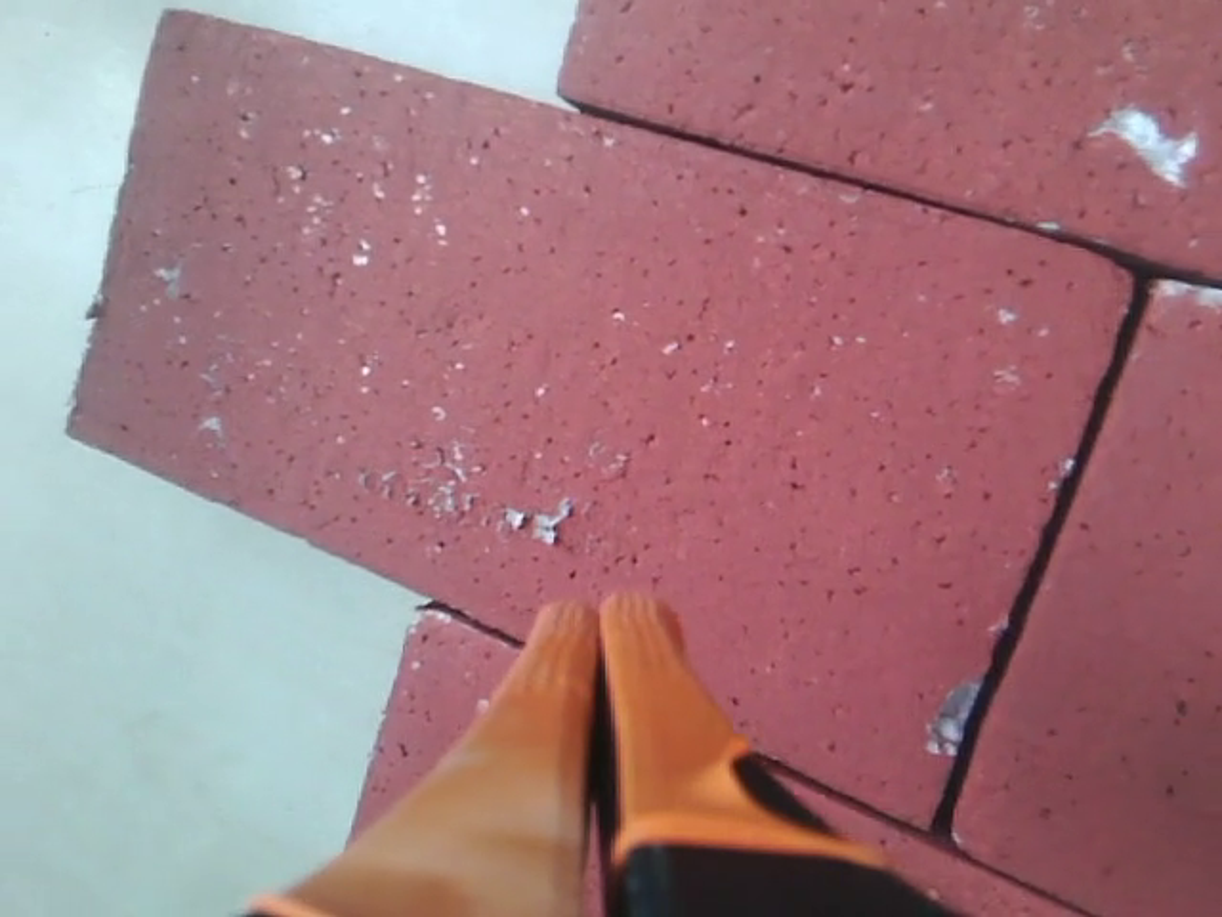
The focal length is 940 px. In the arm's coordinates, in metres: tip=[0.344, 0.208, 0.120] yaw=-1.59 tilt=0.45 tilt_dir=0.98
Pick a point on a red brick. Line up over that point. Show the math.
Red brick: at (1093, 793)
Where the gripper would land: (751, 527)
Offset right in the picture ≈ 0.068 m
Offset up in the picture ≈ -0.044 m
Picture right, in the arm's axes = (cos(yaw), sin(yaw)) = (cos(-1.59), sin(-1.59)) = (-0.019, -1.000)
Picture up, in the arm's axes = (-sin(yaw), cos(yaw)) = (1.000, -0.019)
Move = offset right × picture right + offset up × picture up = 0.068 × (-0.019, -1.000) + (-0.044) × (1.000, -0.019) = (-0.045, -0.067) m
Target = tip + move = (0.344, 0.208) + (-0.045, -0.067) = (0.299, 0.141) m
Distance to move = √((-0.045)² + (-0.067)²) = 0.081 m
Lined up before moving (within 0.02 m)? 0.081 ≥ 0.02, so no
